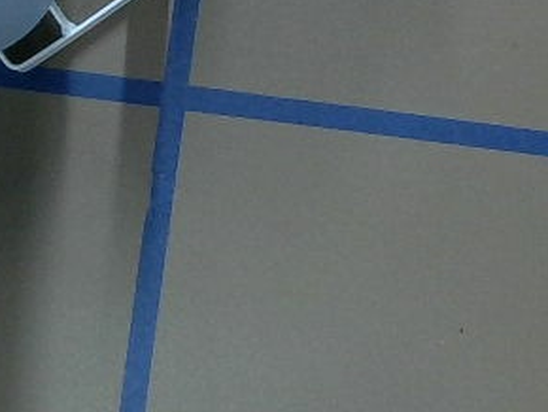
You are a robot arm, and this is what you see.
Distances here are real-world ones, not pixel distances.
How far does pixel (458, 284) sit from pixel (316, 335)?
approx. 6.1cm
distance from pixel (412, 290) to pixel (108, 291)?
approx. 12.2cm
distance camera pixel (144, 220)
approx. 34.6cm
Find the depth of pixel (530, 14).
approx. 36.2cm
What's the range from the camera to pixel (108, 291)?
approx. 34.6cm
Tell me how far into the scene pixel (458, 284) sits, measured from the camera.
approx. 36.7cm
